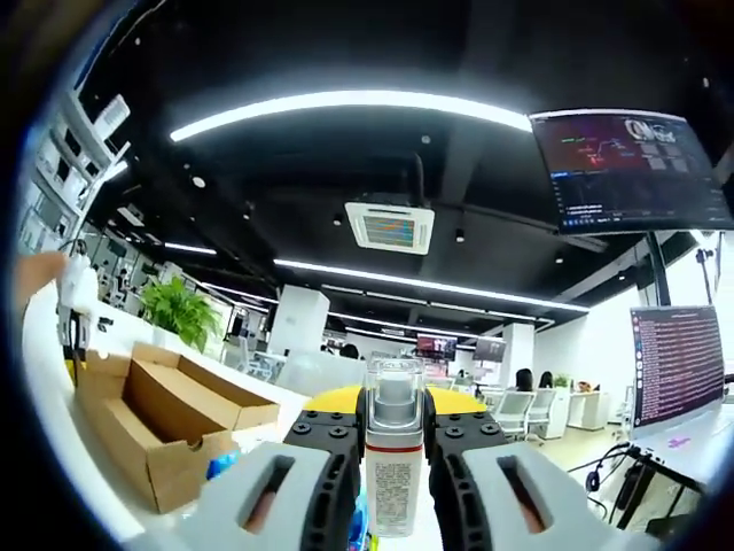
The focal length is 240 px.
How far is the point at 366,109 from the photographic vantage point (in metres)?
1.665

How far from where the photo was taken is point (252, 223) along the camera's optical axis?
3.267m

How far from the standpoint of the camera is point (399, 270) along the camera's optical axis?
13.290 ft

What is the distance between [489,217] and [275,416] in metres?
2.868

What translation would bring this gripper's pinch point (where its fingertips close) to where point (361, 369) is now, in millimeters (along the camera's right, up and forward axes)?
(-138, -407, 1063)

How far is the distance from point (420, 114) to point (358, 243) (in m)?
1.883

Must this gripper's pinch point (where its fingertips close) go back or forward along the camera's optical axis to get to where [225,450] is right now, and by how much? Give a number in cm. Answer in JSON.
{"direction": "forward", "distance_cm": 6.6}

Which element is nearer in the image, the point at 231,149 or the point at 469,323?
the point at 231,149

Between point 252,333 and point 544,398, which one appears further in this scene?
point 252,333

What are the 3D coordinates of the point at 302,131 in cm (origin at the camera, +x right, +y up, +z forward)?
(-79.8, 140.9, 187.8)

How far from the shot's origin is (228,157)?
2.122 meters

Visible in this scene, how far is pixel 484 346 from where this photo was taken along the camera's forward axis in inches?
130.54

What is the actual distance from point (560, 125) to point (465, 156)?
1.787 m

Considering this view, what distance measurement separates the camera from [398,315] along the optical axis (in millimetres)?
5346

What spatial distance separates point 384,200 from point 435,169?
24.77 inches

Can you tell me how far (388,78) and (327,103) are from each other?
1.658ft

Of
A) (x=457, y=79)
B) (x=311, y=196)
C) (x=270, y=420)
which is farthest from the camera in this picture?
(x=311, y=196)

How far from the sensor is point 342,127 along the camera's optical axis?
1.851 m

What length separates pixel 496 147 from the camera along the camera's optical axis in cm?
180.2

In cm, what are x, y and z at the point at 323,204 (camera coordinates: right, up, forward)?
(-76.1, 91.7, 278.9)

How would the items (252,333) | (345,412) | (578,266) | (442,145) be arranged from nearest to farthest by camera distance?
(345,412), (442,145), (578,266), (252,333)

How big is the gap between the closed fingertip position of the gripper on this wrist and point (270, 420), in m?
0.354

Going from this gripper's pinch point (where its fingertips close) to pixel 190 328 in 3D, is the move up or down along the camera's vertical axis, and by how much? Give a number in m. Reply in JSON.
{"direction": "down", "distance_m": 0.122}

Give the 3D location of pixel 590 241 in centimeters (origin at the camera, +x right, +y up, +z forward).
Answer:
(286.8, 53.9, 247.0)

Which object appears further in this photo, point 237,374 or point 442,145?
point 442,145

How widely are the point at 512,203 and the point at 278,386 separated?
2761 millimetres

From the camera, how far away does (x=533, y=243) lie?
2880 millimetres
